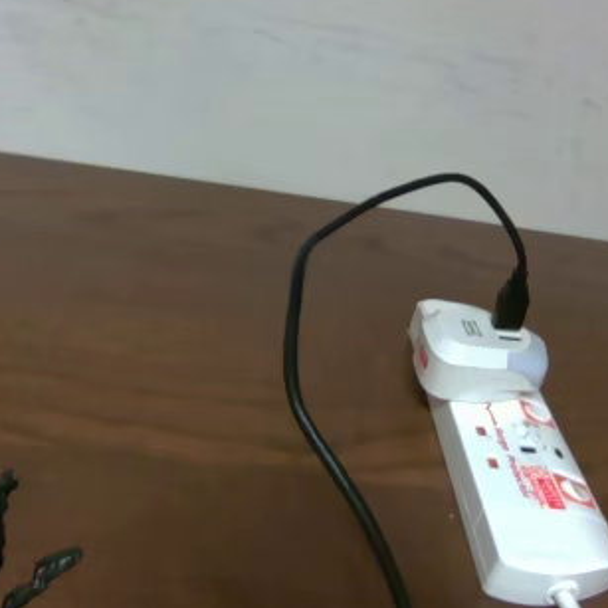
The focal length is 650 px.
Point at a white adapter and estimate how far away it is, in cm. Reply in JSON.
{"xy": [482, 363], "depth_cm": 33.7}
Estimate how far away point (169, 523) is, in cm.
28.6
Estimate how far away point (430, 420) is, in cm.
37.1
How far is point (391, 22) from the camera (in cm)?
54.3
